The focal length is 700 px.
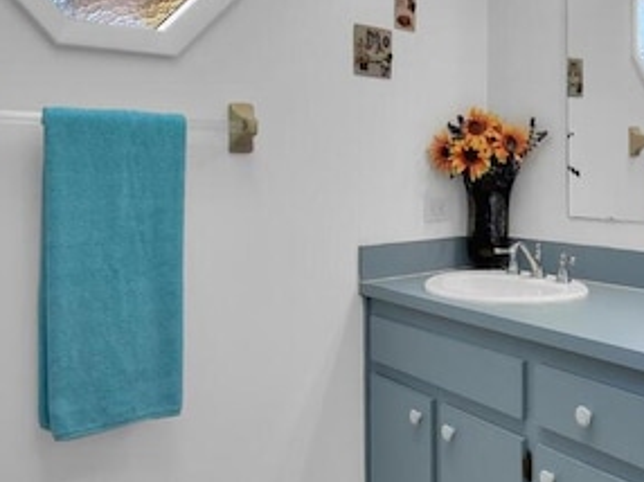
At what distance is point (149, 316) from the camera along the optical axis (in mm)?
1840

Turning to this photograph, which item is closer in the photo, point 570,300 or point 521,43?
point 570,300

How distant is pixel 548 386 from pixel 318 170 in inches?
36.9

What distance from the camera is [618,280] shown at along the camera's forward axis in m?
2.02

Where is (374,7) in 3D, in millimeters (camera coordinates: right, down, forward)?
(175, -751, 2189)

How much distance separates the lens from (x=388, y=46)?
2.22m

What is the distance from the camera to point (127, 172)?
70.0 inches

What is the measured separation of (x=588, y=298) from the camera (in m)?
1.87

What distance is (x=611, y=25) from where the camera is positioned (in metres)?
2.03

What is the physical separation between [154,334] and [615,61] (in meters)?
1.54

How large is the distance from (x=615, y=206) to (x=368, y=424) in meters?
1.05

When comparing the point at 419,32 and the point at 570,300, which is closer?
the point at 570,300

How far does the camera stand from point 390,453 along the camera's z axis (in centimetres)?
221

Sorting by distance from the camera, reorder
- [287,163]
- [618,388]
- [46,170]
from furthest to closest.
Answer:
[287,163], [46,170], [618,388]

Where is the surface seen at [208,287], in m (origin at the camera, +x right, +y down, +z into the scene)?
(-0.29, 0.12, 1.99)

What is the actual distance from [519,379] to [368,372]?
70 cm

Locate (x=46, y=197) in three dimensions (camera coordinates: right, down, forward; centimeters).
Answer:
(-60, -11, 172)

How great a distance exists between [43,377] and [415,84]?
1350mm

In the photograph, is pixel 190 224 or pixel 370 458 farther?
pixel 370 458

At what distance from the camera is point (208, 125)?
6.32 feet

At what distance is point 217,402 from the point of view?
6.71 feet

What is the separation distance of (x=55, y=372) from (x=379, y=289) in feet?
2.90

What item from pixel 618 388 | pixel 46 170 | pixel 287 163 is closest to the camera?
pixel 618 388
